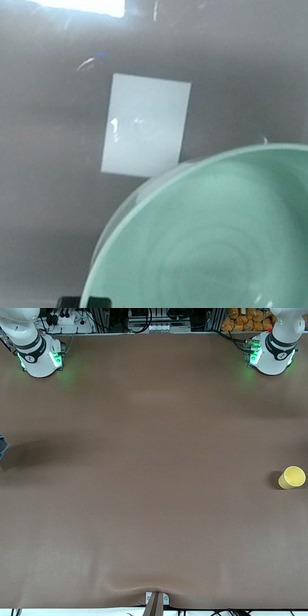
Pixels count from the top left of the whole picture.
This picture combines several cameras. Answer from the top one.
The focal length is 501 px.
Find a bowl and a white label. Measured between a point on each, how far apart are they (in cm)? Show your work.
Bowl: pixel (279, 287), depth ≈ 22.3 cm
White label: pixel (144, 127), depth ≈ 22.9 cm
Gap across the image ≈ 9.4 cm
Depth gap = 22.9 − 22.3 = 0.6 cm
Straight-line distance = √(gap across the image² + depth gap²) = √(9.4² + 0.6²) = 9.4 cm
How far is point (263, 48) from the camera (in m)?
0.221
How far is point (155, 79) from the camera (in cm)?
22.4
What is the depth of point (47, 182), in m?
0.234
